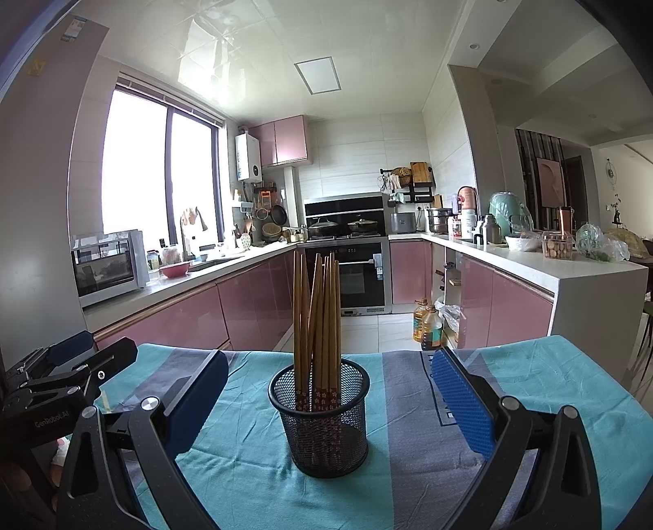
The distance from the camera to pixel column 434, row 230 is 1982 millimetres.
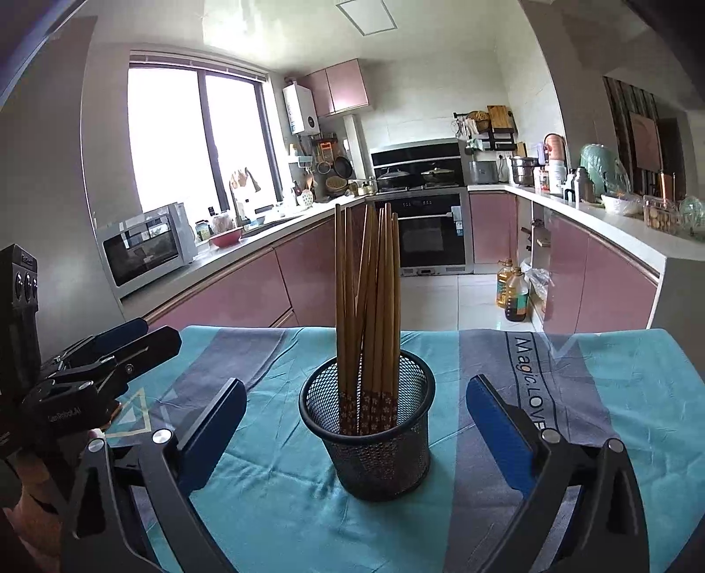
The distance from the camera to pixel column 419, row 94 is 2058 millimetres.
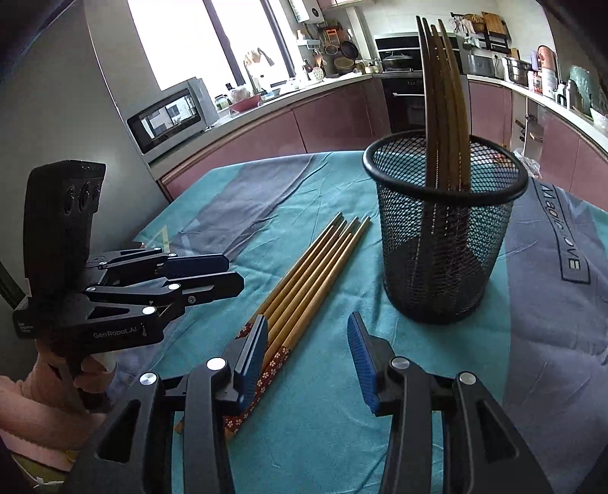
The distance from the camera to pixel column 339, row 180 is 287 millimetres.
